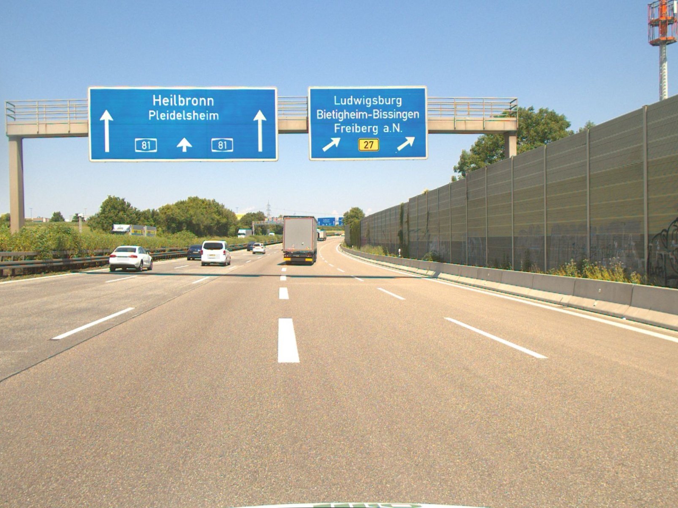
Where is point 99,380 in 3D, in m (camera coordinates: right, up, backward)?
(-2.72, -1.37, -7.74)

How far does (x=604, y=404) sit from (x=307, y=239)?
49.7 m

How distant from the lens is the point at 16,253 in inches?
1205

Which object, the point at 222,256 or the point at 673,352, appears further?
the point at 222,256

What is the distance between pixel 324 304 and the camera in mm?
18801

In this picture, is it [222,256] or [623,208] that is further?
[222,256]

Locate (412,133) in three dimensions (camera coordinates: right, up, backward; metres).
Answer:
(3.74, 5.80, -34.58)

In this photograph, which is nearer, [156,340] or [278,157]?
[156,340]

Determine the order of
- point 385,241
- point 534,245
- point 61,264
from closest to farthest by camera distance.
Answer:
1. point 534,245
2. point 61,264
3. point 385,241

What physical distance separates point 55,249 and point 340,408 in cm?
3343

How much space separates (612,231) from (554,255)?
499cm

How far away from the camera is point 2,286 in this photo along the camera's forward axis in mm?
24326

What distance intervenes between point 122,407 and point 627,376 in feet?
19.9

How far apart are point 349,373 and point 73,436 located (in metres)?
3.79

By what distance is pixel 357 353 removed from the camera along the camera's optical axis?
403 inches

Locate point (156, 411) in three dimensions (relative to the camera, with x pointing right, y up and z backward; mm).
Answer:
(-1706, -1406, -6384)

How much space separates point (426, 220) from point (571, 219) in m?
26.6

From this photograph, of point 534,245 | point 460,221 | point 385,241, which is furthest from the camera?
point 385,241

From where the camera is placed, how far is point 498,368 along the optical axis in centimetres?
906

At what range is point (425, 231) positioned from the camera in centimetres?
5215

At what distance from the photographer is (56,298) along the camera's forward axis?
760 inches

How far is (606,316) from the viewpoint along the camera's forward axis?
1696 cm

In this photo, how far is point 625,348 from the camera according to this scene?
11330 millimetres
